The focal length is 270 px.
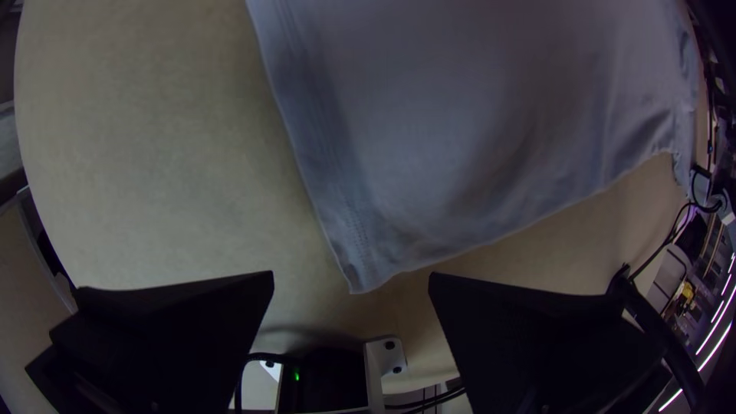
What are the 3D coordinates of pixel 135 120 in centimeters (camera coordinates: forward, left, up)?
(10.8, 12.4, 5.1)

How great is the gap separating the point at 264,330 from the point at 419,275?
11.5cm

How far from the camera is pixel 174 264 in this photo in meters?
0.145

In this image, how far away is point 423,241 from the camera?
0.146m

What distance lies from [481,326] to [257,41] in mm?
145

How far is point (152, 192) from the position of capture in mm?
125

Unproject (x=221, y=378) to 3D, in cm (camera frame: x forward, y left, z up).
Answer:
(6.2, 4.0, -5.2)

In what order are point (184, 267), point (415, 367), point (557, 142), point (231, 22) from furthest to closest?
point (415, 367)
point (184, 267)
point (557, 142)
point (231, 22)

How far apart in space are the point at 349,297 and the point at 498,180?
114 mm

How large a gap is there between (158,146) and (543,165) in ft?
0.743

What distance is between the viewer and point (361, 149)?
12.4 cm

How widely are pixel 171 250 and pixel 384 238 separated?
0.440 ft

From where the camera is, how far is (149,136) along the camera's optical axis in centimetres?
11.3

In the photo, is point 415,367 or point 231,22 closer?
point 231,22

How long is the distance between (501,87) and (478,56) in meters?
0.021

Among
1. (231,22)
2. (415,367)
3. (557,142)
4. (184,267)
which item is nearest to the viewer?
(231,22)

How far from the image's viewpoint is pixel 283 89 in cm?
11.1

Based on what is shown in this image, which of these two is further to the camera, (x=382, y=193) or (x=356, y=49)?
(x=382, y=193)

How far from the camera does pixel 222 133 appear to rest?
117 millimetres

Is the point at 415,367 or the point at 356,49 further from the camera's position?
the point at 415,367

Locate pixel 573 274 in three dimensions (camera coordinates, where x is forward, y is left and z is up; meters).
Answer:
(0.170, -0.199, -0.058)

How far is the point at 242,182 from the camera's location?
12.8 cm

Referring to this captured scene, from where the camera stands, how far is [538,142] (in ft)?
0.409
